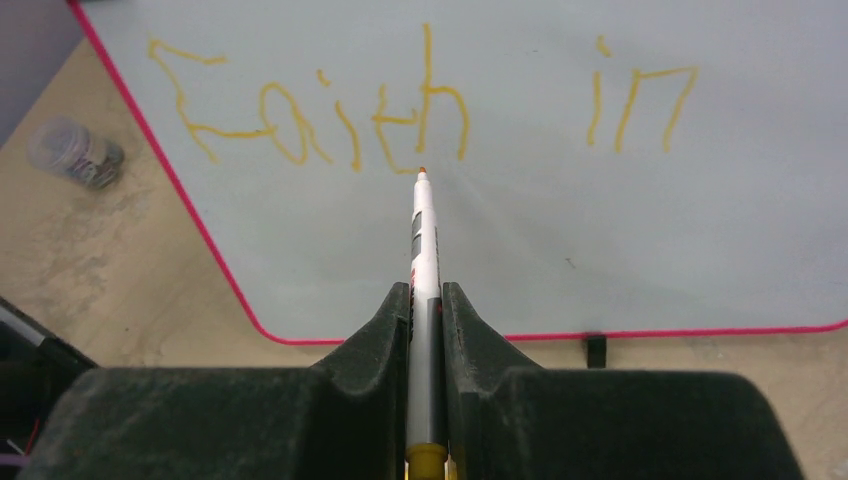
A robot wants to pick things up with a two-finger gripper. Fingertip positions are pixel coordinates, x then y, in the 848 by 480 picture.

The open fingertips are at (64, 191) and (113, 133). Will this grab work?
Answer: Yes

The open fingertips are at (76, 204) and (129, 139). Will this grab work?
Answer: No

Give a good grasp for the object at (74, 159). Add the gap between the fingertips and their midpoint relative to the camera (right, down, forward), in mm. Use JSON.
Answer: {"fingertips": [[58, 188], [102, 125]], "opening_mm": 79, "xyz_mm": [-370, -96, 451]}

